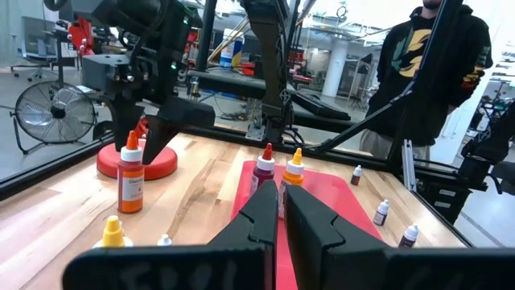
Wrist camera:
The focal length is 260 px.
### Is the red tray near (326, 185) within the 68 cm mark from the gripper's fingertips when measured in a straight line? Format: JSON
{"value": true}

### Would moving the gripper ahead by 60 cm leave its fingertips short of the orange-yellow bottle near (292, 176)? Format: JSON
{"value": false}

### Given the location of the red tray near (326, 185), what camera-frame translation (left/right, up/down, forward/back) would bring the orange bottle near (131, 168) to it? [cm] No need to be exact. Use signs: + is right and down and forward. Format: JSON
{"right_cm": 31, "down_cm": 5, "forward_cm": 16}

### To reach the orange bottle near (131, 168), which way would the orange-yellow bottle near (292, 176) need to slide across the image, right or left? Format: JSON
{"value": "left"}

